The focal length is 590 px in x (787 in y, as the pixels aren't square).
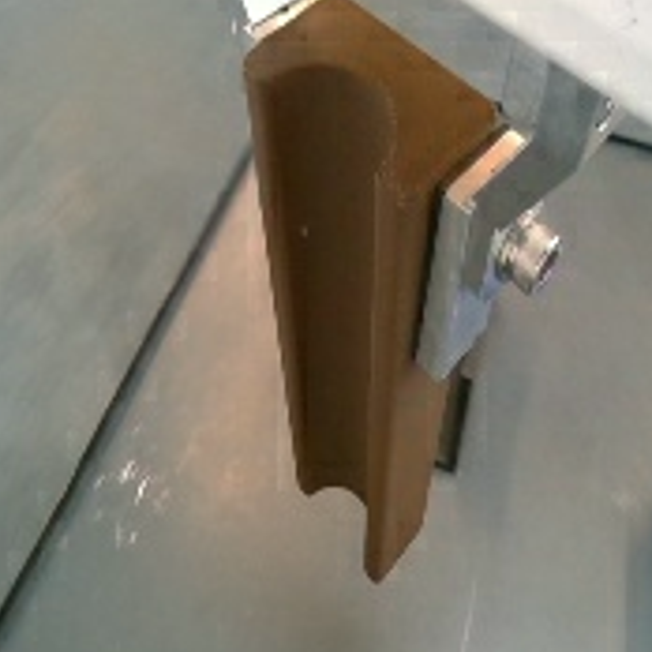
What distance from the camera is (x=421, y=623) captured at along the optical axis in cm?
31.8

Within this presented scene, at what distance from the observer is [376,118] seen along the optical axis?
129 millimetres

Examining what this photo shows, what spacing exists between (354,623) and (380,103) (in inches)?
9.89

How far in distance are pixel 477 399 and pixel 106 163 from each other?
29.0 cm

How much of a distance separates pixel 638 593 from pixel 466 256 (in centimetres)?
28.6

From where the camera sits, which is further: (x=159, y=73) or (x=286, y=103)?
(x=159, y=73)

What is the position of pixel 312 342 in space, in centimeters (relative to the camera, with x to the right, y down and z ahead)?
(-0.4, 0.4, 18.5)

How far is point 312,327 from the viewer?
0.18 meters

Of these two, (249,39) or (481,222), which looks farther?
(249,39)

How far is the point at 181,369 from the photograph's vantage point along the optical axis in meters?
0.41

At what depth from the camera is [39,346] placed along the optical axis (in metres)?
0.37

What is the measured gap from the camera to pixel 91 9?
17.73 inches

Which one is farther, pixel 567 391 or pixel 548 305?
pixel 548 305

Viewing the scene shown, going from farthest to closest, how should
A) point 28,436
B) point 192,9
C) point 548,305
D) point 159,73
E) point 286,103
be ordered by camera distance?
point 192,9, point 159,73, point 548,305, point 28,436, point 286,103

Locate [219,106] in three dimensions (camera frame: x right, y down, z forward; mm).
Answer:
(-91, -140, 509)

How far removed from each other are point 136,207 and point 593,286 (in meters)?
0.34

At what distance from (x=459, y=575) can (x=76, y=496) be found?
239 mm

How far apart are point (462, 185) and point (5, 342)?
33.3 cm

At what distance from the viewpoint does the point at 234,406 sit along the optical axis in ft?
1.30

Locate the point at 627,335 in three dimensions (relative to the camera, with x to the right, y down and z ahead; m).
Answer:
(0.212, 0.005, 0.410)

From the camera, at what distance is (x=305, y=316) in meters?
0.18

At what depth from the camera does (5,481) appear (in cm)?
34.0

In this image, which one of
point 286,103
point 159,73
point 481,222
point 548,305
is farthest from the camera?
point 159,73
